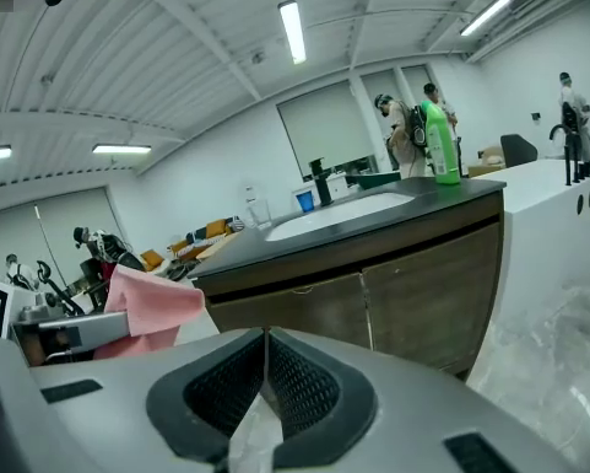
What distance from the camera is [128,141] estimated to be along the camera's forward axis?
2.306m

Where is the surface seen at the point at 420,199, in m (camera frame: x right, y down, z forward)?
(0.310, -0.089, 0.423)

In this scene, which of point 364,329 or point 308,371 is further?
point 364,329

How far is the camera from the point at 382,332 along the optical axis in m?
0.424

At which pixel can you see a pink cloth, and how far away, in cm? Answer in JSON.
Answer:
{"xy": [152, 299], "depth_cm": 15.5}

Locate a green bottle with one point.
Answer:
(437,146)

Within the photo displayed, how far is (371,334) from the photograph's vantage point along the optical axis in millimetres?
427

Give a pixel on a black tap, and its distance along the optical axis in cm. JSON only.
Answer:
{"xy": [323, 186], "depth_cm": 72.0}

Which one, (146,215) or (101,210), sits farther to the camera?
(146,215)

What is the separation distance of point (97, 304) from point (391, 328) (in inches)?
91.70

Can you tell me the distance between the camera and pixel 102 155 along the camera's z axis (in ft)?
7.445

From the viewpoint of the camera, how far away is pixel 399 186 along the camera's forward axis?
68.0cm

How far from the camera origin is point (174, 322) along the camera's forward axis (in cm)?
16.3

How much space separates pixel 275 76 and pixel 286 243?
12.231 ft

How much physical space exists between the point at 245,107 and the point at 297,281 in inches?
155.32

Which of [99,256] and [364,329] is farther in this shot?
[99,256]

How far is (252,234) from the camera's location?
66.3 cm

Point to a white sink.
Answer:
[345, 208]

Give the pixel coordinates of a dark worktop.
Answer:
[242,247]

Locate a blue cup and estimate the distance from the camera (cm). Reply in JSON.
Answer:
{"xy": [304, 200], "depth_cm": 71.9}

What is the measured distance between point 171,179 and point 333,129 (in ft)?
12.438

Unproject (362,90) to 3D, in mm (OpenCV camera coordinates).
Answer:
(1412, -2833, 3082)

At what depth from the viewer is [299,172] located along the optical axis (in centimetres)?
367.9
